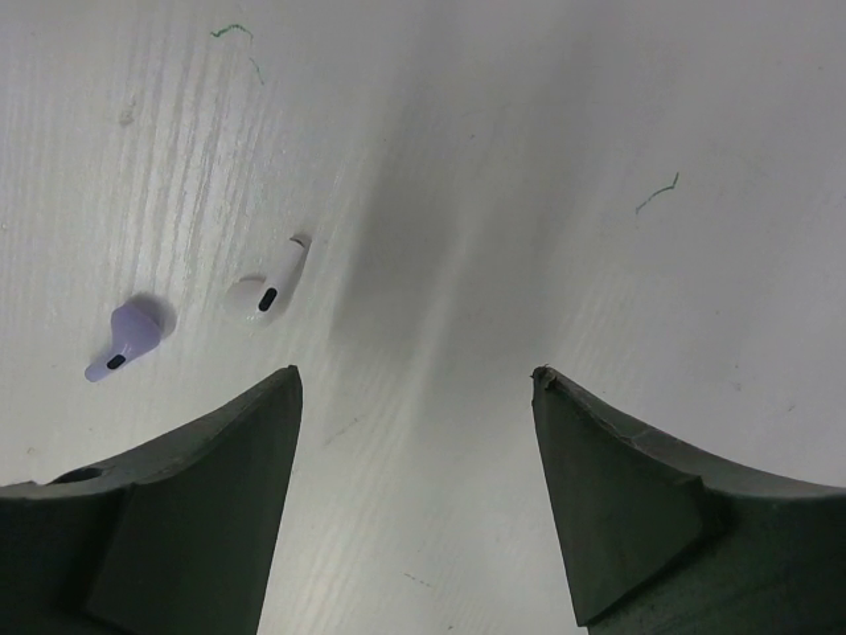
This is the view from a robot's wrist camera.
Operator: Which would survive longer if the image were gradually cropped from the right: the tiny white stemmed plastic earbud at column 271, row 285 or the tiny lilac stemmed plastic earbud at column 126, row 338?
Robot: The tiny lilac stemmed plastic earbud
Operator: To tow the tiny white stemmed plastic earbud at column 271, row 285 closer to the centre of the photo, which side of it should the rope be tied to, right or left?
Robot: Right
